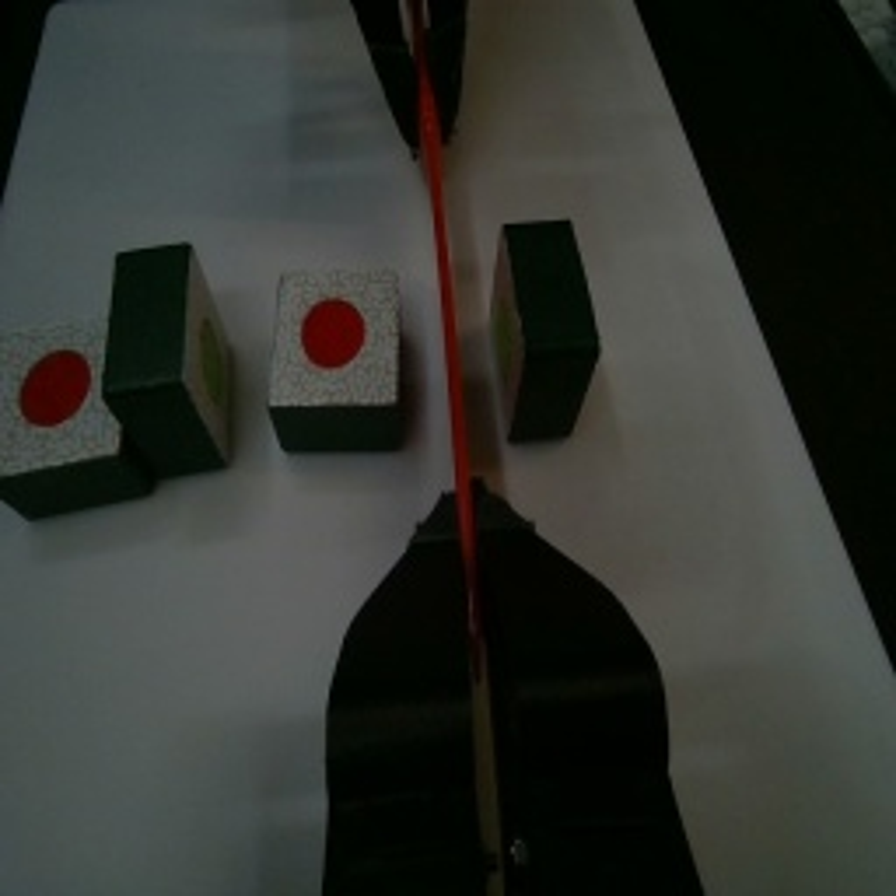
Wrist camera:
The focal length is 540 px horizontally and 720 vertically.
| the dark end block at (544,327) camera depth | 13.8 centimeters |
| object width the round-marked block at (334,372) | 3.3 centimeters |
